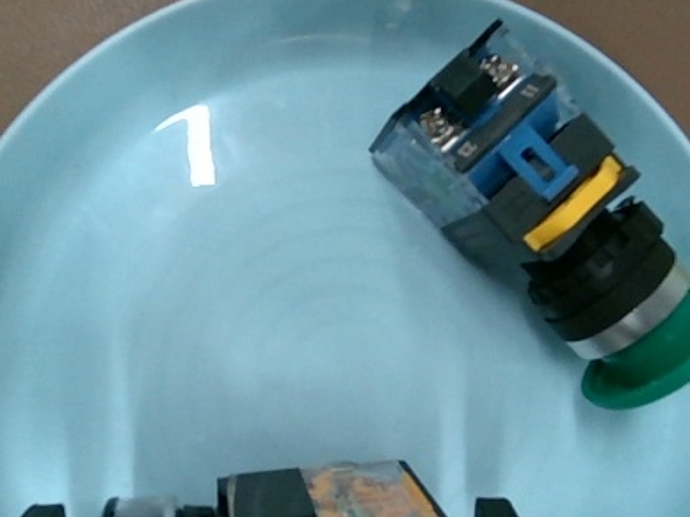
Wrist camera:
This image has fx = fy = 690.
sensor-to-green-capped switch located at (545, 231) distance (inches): 5
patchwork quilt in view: no
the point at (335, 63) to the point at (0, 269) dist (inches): 4
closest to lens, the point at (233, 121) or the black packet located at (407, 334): not visible
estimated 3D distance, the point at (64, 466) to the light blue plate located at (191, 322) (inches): 2
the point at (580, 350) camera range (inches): 6
